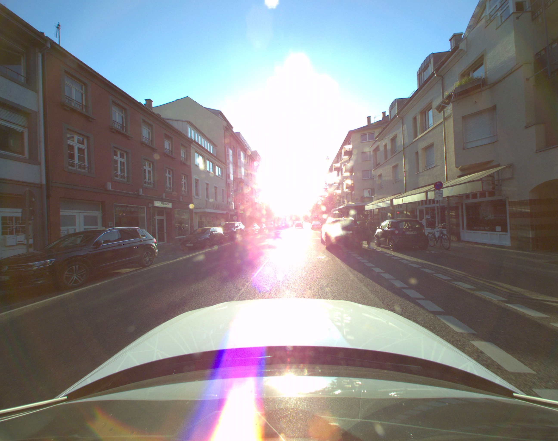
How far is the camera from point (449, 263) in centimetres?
698

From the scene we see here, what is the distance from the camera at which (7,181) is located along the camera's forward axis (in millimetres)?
7791

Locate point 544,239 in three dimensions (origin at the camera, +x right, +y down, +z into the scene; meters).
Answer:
(10.66, 0.80, 8.52)

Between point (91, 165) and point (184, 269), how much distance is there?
347 inches

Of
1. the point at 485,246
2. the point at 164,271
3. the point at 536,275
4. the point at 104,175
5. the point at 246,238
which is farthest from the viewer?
the point at 246,238

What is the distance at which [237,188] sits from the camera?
35.9 meters

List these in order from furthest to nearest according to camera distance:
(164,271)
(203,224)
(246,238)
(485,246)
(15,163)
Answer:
(203,224) > (246,238) > (485,246) > (15,163) > (164,271)

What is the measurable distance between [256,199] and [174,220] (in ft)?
106

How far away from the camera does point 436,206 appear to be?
14.4 m

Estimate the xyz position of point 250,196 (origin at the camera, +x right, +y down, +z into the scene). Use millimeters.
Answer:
(-6072, -4289, 39164)

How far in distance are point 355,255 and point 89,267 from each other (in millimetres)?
9401

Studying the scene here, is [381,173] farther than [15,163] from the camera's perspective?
Yes

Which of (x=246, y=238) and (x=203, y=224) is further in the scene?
(x=203, y=224)

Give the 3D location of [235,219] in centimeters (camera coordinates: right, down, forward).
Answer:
(-770, 3, 3368)

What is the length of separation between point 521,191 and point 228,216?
75.8 ft

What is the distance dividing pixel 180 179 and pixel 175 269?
1368cm

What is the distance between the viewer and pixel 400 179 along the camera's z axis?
19.1 metres

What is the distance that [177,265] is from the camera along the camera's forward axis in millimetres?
8356

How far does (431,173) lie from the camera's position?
1448cm

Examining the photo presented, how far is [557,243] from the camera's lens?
8.46 metres

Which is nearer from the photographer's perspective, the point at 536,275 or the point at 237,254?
the point at 536,275

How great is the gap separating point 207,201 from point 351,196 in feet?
86.5

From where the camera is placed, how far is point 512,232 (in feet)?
29.6
